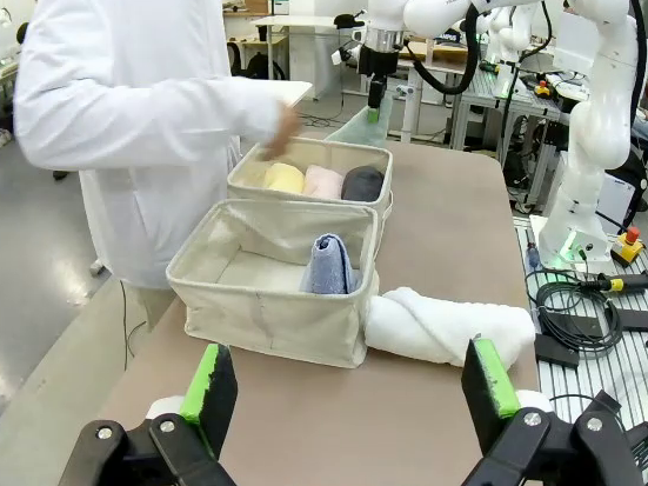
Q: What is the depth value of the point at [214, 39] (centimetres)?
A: 72.4cm
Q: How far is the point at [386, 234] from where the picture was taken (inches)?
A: 33.2in
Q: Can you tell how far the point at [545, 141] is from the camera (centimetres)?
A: 227.5cm
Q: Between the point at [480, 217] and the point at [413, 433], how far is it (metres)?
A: 0.549m
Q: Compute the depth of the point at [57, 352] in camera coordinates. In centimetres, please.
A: 159.7cm
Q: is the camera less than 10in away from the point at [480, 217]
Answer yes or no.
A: No
